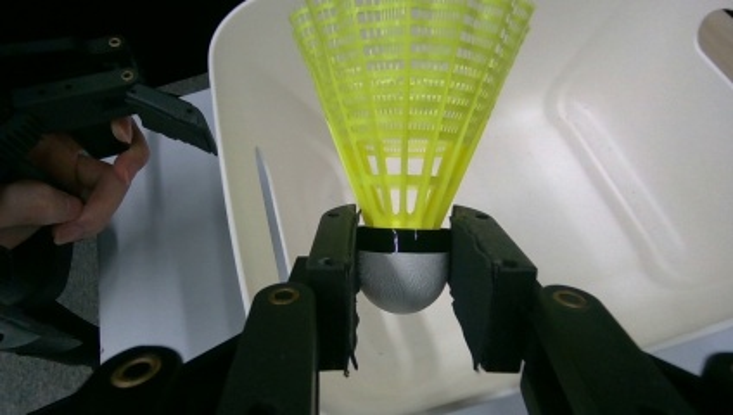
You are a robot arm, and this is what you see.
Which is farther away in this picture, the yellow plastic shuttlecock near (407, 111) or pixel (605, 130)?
pixel (605, 130)
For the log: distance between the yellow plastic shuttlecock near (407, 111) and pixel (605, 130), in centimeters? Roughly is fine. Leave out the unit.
26
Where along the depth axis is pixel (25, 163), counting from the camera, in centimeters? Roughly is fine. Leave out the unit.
18
